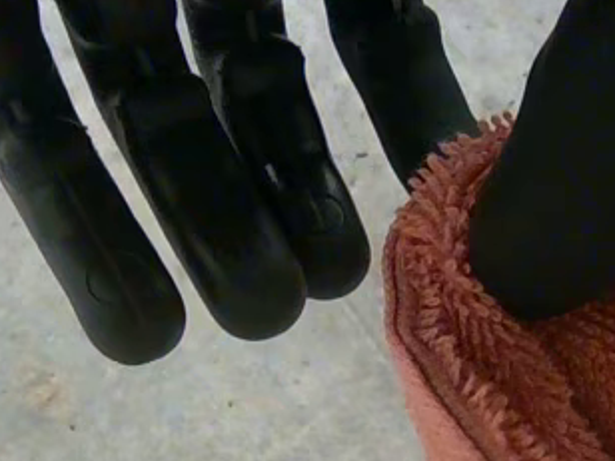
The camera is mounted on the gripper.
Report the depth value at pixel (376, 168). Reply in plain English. Somewhere near 68.8 centimeters.
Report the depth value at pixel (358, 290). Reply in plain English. Somewhere near 65.8 centimeters.
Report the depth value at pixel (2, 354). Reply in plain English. Somewhere near 61.1 centimeters.
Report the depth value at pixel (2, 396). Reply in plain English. Somewhere near 60.3 centimeters.
